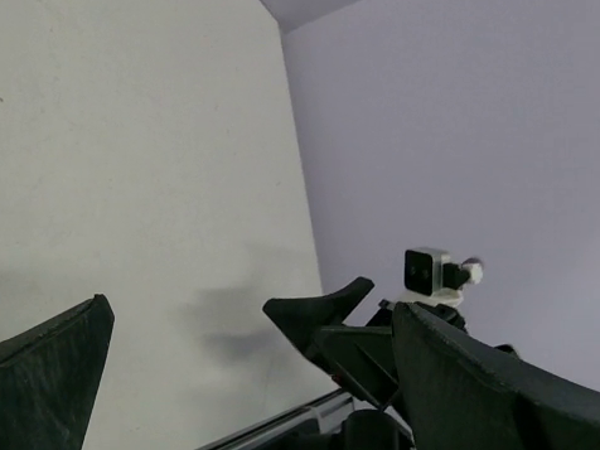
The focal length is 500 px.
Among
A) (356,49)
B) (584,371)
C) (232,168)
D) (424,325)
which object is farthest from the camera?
(356,49)

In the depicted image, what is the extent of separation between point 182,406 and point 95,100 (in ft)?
0.946

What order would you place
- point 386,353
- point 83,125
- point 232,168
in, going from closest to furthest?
1. point 386,353
2. point 83,125
3. point 232,168

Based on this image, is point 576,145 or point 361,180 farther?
point 361,180

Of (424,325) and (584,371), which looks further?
(584,371)

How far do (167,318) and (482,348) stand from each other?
0.389m

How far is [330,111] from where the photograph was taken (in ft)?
3.157

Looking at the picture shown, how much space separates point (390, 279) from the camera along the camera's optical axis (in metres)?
0.872

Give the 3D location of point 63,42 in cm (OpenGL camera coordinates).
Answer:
(-20.1, 15.6, -41.4)

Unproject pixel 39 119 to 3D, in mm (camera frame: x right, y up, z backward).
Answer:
(-200, 82, -370)

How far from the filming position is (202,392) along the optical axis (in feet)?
1.556

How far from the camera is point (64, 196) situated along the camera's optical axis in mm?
373

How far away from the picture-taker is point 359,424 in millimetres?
545

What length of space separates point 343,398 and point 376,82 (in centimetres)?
57.0

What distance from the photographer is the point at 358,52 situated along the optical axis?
0.961 meters

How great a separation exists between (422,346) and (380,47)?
2.981 feet

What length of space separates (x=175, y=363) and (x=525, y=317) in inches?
22.64

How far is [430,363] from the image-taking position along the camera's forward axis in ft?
0.376

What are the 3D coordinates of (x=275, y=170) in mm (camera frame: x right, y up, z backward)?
(-40, 85, -786)

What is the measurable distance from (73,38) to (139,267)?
20.9cm

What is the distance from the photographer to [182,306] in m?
0.477

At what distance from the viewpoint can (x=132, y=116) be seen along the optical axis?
478 millimetres

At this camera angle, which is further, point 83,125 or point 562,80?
point 562,80
